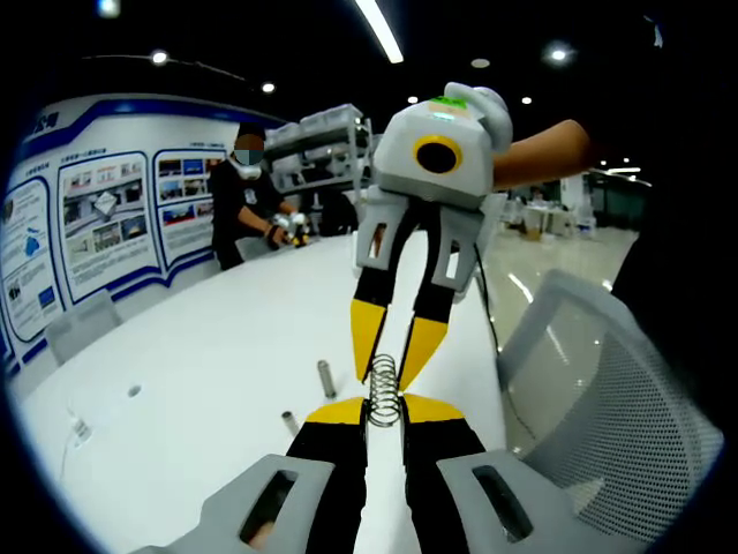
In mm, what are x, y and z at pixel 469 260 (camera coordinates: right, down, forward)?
(60, -14, 149)

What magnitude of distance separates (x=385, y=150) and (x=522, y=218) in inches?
212.75

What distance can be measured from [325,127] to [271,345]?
2.382 m

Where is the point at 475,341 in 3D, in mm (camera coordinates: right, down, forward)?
(170, 100, 387)

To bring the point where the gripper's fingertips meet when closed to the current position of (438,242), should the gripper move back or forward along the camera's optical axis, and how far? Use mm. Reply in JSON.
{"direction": "forward", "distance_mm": 40}

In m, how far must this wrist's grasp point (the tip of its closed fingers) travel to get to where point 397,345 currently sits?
0.296

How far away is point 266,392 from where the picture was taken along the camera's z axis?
306mm

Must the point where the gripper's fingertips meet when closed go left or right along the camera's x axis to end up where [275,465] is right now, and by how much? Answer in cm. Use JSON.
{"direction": "left", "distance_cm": 3.2}

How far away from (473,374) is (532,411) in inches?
4.22

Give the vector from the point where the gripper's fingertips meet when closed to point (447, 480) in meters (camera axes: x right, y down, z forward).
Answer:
(0.015, -0.007, -0.069)

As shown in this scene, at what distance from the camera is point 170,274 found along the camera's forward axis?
1.616 meters

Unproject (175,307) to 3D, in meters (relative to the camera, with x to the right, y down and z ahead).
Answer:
(-0.735, 0.091, 0.672)

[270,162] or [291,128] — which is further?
[270,162]

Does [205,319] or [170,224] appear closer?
[205,319]

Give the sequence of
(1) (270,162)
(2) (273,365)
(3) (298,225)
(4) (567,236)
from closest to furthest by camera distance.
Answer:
(2) (273,365)
(3) (298,225)
(1) (270,162)
(4) (567,236)

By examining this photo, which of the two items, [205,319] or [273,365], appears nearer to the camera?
[273,365]

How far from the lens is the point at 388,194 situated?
0.161 m

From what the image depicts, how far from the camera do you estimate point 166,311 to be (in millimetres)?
643

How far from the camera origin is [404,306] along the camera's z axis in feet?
1.807

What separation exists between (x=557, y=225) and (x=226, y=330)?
17.444 feet

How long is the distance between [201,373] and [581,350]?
1.871ft

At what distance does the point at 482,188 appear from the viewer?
135 millimetres

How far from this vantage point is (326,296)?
0.658 metres

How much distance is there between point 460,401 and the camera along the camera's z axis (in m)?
0.269

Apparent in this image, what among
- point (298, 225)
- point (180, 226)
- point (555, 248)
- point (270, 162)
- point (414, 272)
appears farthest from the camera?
point (555, 248)

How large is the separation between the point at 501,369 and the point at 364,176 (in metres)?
2.547

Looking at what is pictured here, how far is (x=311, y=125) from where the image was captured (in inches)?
83.15
